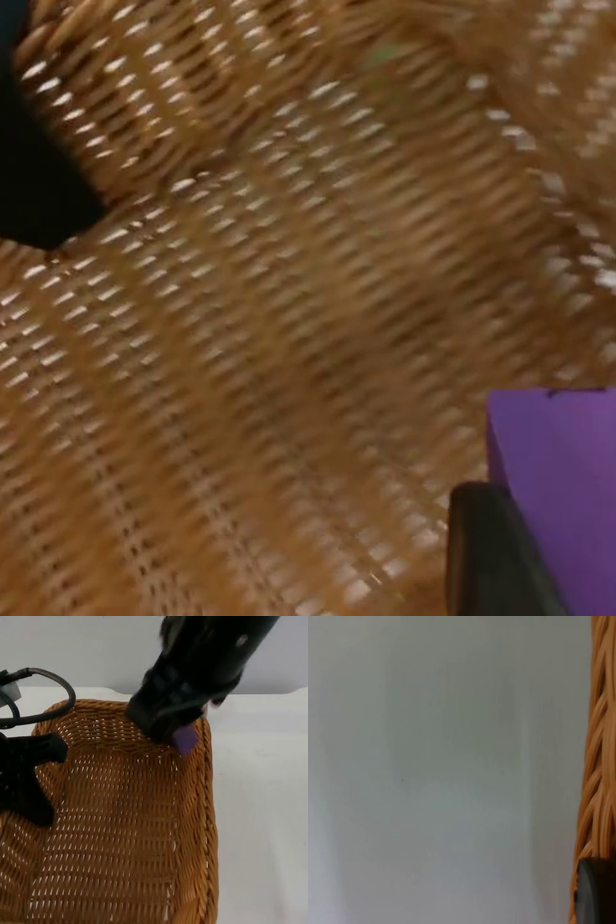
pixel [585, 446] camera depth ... 0.122 m
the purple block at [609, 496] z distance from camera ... 0.115 m
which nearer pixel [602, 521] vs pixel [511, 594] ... Pixel [511, 594]
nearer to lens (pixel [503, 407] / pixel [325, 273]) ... Pixel [503, 407]
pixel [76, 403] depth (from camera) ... 0.228 m
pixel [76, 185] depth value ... 0.210 m
